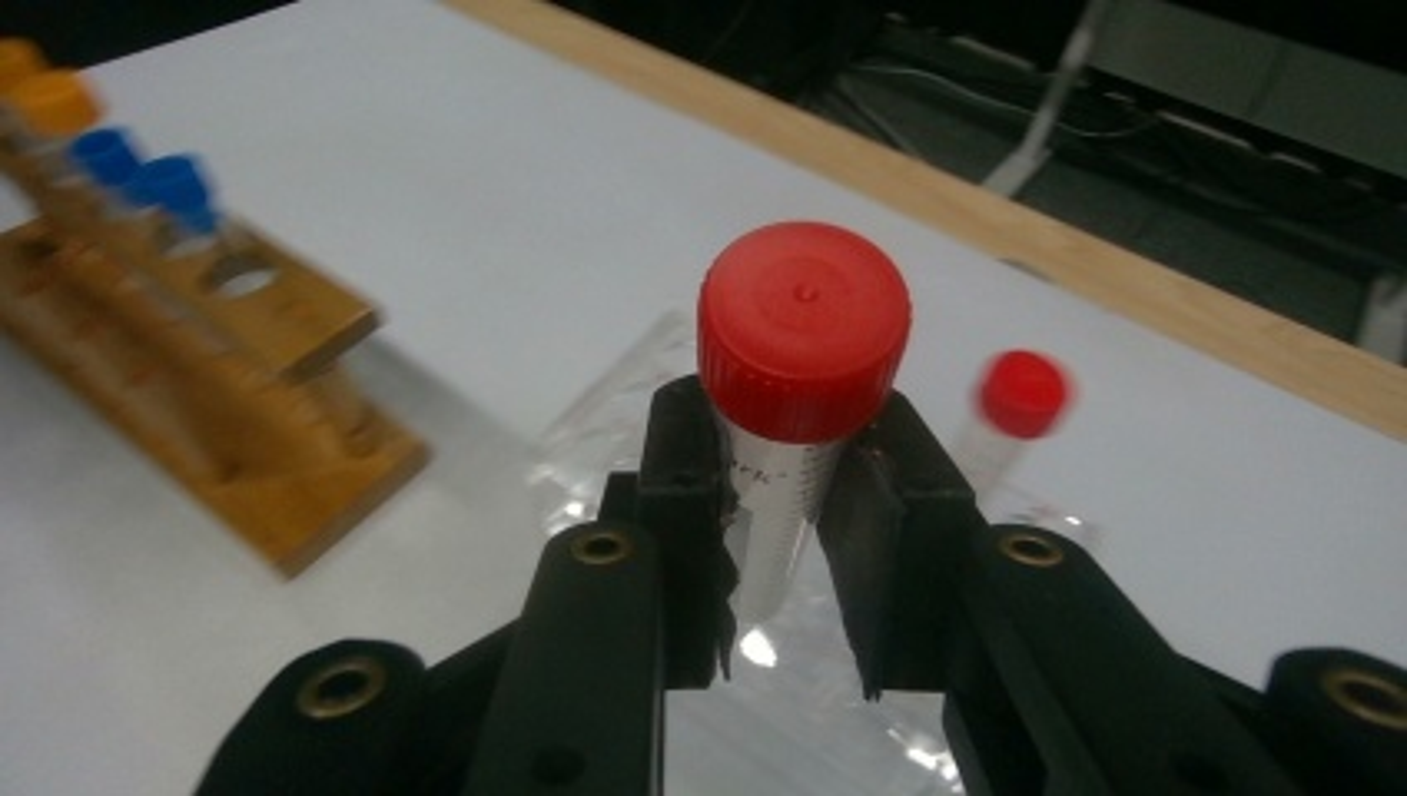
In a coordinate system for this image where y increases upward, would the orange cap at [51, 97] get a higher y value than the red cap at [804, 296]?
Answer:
yes
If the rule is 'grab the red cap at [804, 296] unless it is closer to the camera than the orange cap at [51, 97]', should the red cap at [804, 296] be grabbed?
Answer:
no
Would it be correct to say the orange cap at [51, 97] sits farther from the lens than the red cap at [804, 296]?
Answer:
yes
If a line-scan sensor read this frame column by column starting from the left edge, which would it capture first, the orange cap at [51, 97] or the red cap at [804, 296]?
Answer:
the orange cap
